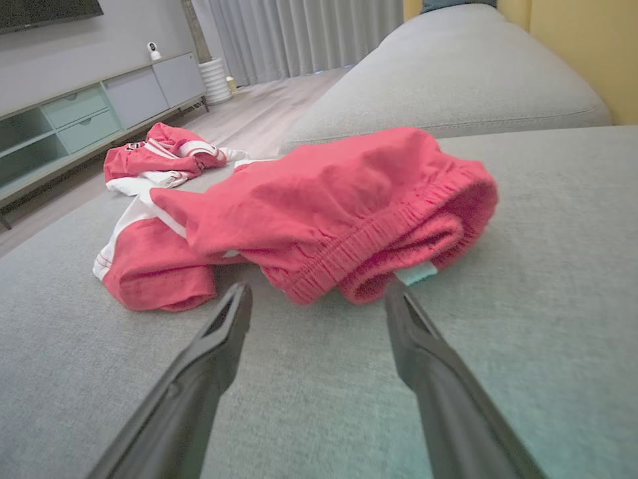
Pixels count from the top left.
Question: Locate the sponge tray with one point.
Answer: no sponge tray visible

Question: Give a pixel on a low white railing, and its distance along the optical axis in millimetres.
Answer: not in this picture

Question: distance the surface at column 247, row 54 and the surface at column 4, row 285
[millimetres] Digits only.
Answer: 4136

